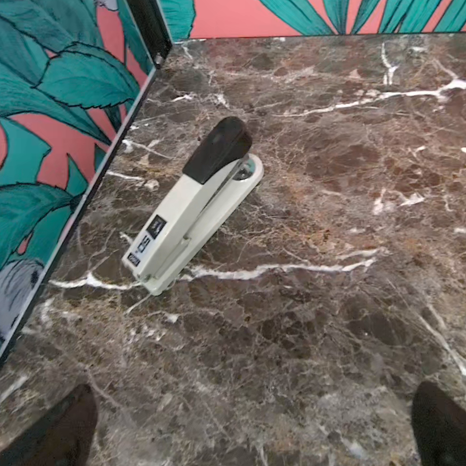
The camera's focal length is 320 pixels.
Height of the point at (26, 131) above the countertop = 57 millimetres.
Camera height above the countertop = 244 millimetres.
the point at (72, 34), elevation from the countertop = 77 millimetres.
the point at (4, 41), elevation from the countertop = 116 millimetres.
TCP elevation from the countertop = 139 millimetres.
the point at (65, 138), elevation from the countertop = 18 millimetres.
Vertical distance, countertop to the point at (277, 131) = 0 millimetres.
